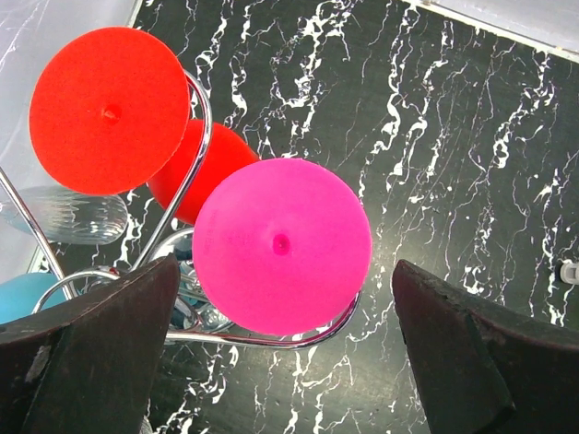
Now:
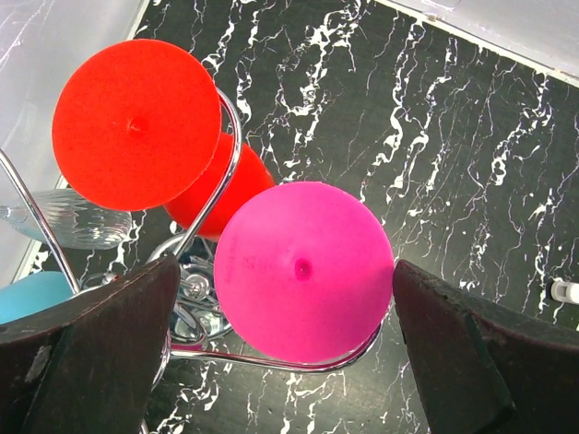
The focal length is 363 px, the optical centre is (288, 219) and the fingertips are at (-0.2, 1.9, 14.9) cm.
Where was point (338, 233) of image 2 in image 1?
[317, 208]
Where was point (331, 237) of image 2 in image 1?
[310, 212]
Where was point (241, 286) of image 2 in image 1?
[219, 263]
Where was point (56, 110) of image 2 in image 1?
[32, 101]
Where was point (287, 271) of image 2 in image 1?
[265, 246]
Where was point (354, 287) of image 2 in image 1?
[333, 262]
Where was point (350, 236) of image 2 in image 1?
[330, 212]
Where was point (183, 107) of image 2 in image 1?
[153, 91]
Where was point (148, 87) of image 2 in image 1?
[120, 74]
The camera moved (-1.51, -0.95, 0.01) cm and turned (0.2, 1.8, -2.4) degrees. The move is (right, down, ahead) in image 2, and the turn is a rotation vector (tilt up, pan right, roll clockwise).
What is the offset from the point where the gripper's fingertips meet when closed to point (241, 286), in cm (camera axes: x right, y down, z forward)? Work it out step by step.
In image 1: (219, 263)
Lens distortion: small
Without the rotation = (219, 263) rotated by (-0.2, -1.8, 2.4) degrees = (205, 261)
Shift in x = 205 - 241 = -36 px
Pixels from centre = 205 - 288 = -83 px
Depth = (focal length × move right - pixels from centre × move ahead) / shift = (363 × (-1.51) - (-83) × 0.01) / (-36) = (-548.13 - (-0.83)) / (-36) = -547.3 / (-36) = 15.2 cm
Right of the camera = (x - centre x) × depth / focal length = (241 - 288) × 15.2 / 363 = -2.0 cm
Down from the camera = (y - centre y) × depth / focal length = (286 - 219) × 15.2 / 363 = 2.8 cm
From the fingertips = (right, down, depth) - fingertips = (-2.0, 2.8, 15.2) - (-0.2, 1.9, 14.9) = (-1.8, 0.9, 0.3) cm
Would the fingertips close on that exact spot? yes
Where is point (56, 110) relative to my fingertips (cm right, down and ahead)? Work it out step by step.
In image 1: (32, 101)
Lens distortion: small
Without the rotation = (32, 101) rotated by (-0.2, -1.8, 2.4) degrees = (20, 89)
Shift in x = 20 - 56 = -36 px
Pixels from centre = 20 - 288 = -268 px
Depth = (focal length × move right - pixels from centre × move ahead) / shift = (363 × (-1.51) - (-268) × 0.01) / (-36) = (-548.13 - (-2.68)) / (-36) = -545.45 / (-36) = 15.2 cm
Right of the camera ≈ -9.9 cm
Down from the camera ≈ -4.6 cm
From the fingertips = (right, down, depth) - fingertips = (-9.9, -4.6, 15.2) - (-0.2, 1.9, 14.9) = (-9.7, -6.5, 0.3) cm
Would the fingertips close on that exact spot? no
